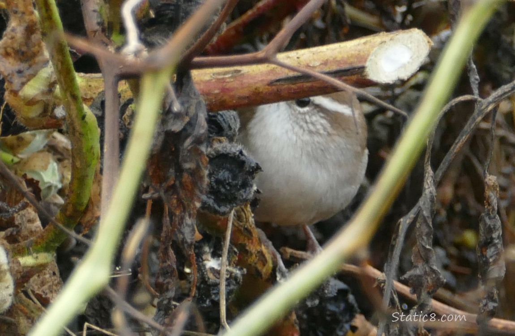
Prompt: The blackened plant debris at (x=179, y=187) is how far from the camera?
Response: about 33.1 centimeters

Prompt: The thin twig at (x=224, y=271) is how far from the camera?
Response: about 40.5 centimeters

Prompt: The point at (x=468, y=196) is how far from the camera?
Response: about 60.5 centimeters

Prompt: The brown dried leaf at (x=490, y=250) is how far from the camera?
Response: about 35.3 centimeters

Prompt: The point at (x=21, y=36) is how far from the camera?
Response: about 32.3 centimeters

